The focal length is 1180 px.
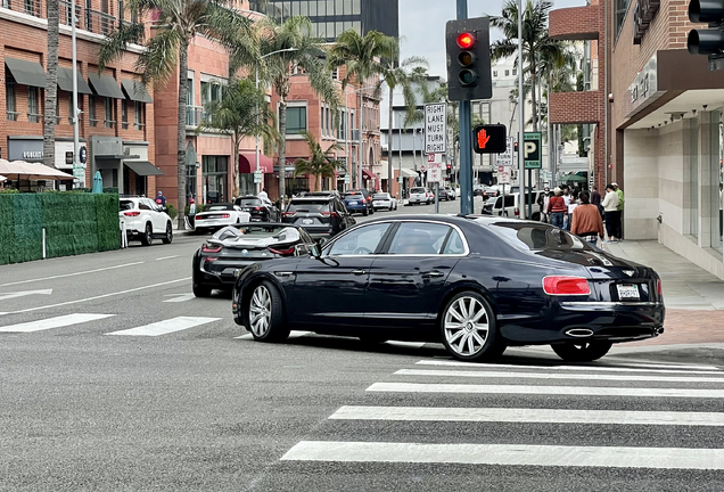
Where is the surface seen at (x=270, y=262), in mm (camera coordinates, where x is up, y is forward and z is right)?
(-189, 13461, -1049)

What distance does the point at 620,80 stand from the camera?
32.6 metres

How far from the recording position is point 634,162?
3647cm

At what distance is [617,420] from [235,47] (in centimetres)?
4712

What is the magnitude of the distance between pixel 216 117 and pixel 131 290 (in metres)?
42.5

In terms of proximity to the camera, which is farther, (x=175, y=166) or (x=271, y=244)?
(x=175, y=166)

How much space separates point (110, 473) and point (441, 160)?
1461cm

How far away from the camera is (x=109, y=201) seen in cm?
3859

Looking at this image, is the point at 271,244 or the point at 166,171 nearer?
the point at 271,244

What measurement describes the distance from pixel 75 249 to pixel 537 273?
27.3 meters

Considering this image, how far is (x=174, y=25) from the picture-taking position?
52.2 m

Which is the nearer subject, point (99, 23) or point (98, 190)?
point (98, 190)

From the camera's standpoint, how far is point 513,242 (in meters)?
11.6

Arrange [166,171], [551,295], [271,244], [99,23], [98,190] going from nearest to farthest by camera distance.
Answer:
[551,295]
[271,244]
[98,190]
[99,23]
[166,171]

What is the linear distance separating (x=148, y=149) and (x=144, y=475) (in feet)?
194

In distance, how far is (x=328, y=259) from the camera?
1283 cm

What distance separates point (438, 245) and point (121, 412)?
449 centimetres

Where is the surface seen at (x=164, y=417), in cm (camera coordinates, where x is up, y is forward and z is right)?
(-120, 823, -138)

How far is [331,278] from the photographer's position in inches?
496

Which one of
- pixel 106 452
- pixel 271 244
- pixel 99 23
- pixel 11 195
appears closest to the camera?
pixel 106 452

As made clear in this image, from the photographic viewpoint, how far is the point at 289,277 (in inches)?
516

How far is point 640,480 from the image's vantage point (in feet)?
20.6

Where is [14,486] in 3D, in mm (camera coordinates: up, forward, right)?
(-1278, 6238, -1845)
